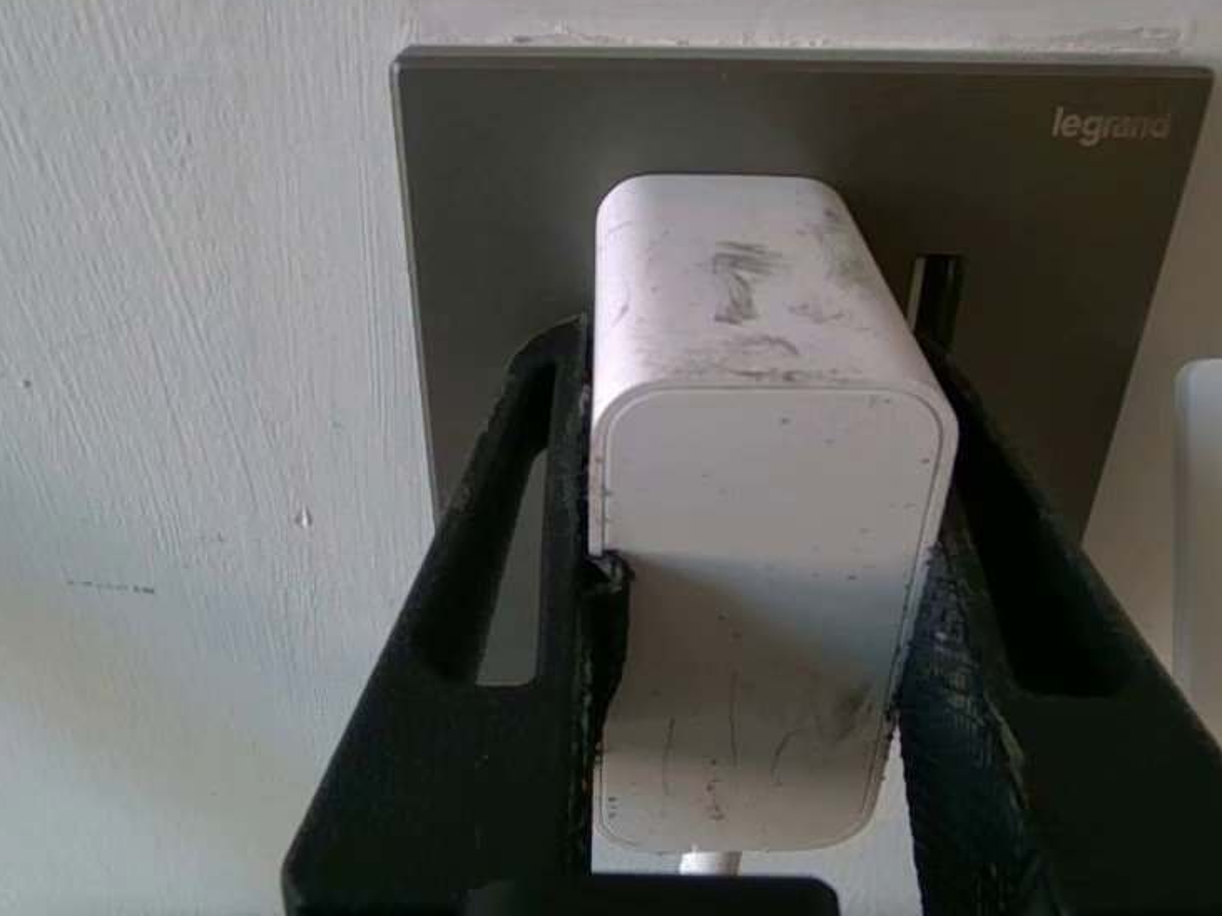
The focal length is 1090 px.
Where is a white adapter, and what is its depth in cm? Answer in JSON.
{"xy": [773, 417], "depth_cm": 9.1}
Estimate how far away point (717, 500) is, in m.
0.10
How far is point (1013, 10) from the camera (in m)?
0.12
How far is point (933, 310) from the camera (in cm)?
13.2
